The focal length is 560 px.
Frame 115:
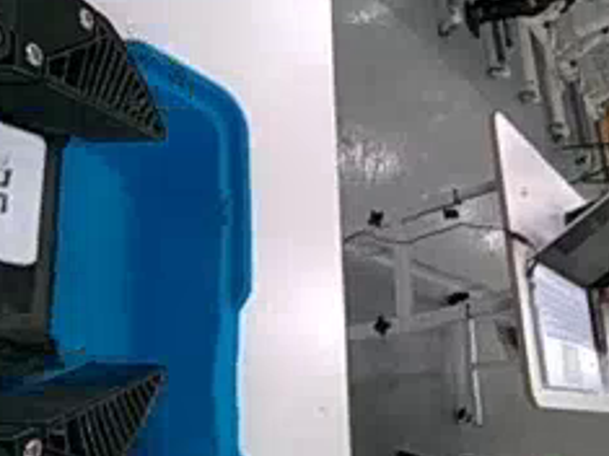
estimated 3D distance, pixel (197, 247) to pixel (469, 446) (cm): 216
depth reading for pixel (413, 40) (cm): 263
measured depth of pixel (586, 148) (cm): 435
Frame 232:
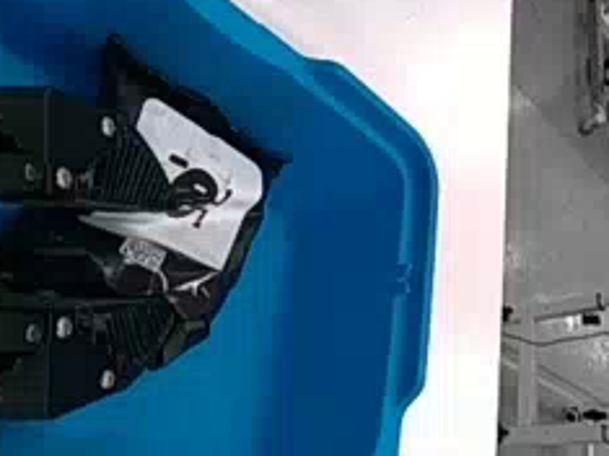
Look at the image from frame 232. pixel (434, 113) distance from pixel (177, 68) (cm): 25
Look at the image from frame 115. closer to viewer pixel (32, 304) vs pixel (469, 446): pixel (32, 304)
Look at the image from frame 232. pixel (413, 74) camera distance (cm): 41
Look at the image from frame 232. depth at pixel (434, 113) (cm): 42
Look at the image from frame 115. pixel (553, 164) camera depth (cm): 403
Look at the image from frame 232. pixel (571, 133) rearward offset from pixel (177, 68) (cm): 240
